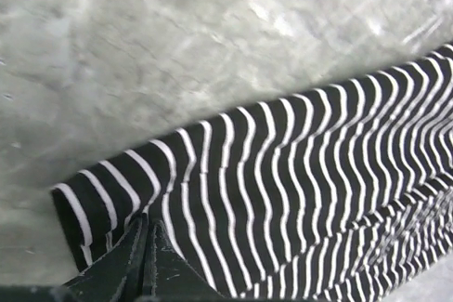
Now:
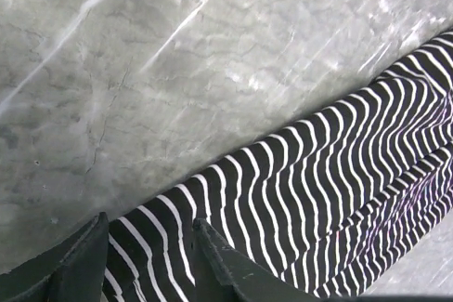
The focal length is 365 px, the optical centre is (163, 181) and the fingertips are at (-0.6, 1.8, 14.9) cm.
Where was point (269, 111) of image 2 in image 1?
[294, 66]
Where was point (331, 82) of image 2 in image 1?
[370, 49]
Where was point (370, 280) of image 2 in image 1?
[378, 295]
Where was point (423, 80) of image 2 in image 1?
out of view
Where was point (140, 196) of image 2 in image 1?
[128, 137]
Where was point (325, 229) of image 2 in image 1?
[339, 224]
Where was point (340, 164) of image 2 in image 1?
[366, 148]
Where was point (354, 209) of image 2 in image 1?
[375, 206]
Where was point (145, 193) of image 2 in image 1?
[134, 134]
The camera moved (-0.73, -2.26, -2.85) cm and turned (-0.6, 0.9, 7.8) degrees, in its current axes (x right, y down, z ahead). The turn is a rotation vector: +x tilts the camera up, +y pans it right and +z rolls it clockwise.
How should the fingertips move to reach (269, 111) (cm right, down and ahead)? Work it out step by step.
In image 1: (294, 66)
Lens distortion: small
Corrected for the turn = (294, 66) rotated by (0.6, -0.9, -7.8) degrees = (271, 46)
Parallax in y = 46 - 111 = -65 px
Pixels from centre = 46 - 181 = -135 px
Depth = (focal length * move down - pixels from centre * move ahead) / parallax = (365 * (-2.26) - (-135) * (-2.85)) / (-65) = (-824.9 - 384.75) / (-65) = -1209.65 / (-65) = 18.6 cm
Right of the camera = (x - centre x) * depth / focal length = (269 - 163) * 18.6 / 365 = 5.4 cm
Down from the camera = (y - centre y) * depth / focal length = (111 - 181) * 18.6 / 365 = -3.6 cm
From the fingertips = (right, down, depth) - fingertips = (5.4, -3.6, 18.6) - (-0.6, 1.8, 14.9) = (6.0, -5.4, 3.7) cm
If I closed now, would that point be between the fingertips? no
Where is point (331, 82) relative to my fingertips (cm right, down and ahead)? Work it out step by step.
In image 1: (370, 49)
Lens distortion: small
Corrected for the turn = (370, 49) rotated by (0.6, -0.9, -7.8) degrees = (343, 19)
Parallax in y = 19 - 82 = -63 px
Pixels from centre = 19 - 181 = -162 px
Depth = (focal length * move down - pixels from centre * move ahead) / parallax = (365 * (-2.26) - (-162) * (-2.85)) / (-63) = (-824.9 - 461.7) / (-63) = -1286.6 / (-63) = 20.4 cm
Right of the camera = (x - centre x) * depth / focal length = (331 - 163) * 20.4 / 365 = 9.4 cm
Down from the camera = (y - centre y) * depth / focal length = (82 - 181) * 20.4 / 365 = -5.5 cm
From the fingertips = (right, down, depth) - fingertips = (9.4, -5.5, 20.4) - (-0.6, 1.8, 14.9) = (10.0, -7.3, 5.5) cm
If I closed now, would that point be between the fingertips? no
